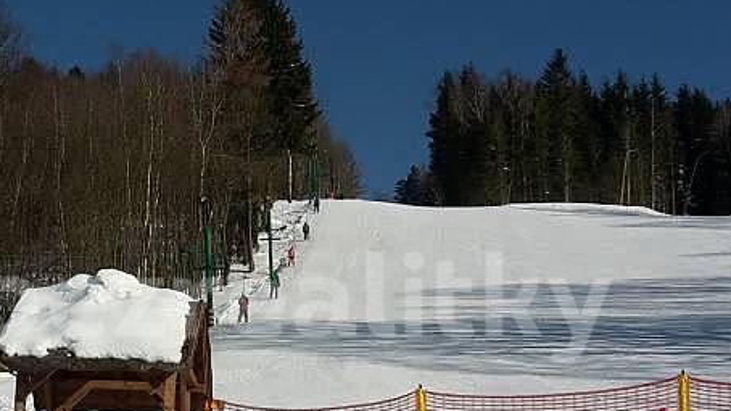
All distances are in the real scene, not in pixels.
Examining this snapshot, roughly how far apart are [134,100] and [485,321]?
82.6 feet

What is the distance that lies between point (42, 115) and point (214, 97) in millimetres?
8403

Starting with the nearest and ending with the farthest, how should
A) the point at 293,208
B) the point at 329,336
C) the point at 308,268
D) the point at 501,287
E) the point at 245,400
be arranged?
the point at 245,400, the point at 329,336, the point at 501,287, the point at 308,268, the point at 293,208

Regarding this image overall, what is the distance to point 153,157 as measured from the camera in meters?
51.7

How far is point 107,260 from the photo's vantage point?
50223 mm

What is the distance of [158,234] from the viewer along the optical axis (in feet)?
173

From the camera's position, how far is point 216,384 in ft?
88.3

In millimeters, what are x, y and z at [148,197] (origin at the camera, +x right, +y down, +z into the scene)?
(-9783, -408, 51197)

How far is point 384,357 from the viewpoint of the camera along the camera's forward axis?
98.2ft

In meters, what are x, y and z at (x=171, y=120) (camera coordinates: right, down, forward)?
(-9.16, -4.06, 53.82)

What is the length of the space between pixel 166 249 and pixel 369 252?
395 inches

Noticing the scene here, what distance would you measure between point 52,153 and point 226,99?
9.68m

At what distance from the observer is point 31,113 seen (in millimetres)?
53393

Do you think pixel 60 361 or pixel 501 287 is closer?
pixel 60 361

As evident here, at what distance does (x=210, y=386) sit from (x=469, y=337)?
1842cm

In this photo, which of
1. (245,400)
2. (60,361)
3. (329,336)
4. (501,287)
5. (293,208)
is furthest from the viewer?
(293,208)

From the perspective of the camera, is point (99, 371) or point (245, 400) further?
point (245, 400)

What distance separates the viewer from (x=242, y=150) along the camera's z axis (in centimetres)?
6051

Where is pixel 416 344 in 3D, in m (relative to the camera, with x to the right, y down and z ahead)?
(1.39, 3.87, 32.22)

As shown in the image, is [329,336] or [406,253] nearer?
[329,336]

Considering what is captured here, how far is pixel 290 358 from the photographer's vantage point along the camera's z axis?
30.1m

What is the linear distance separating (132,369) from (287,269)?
40249mm

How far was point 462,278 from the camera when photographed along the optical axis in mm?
47559
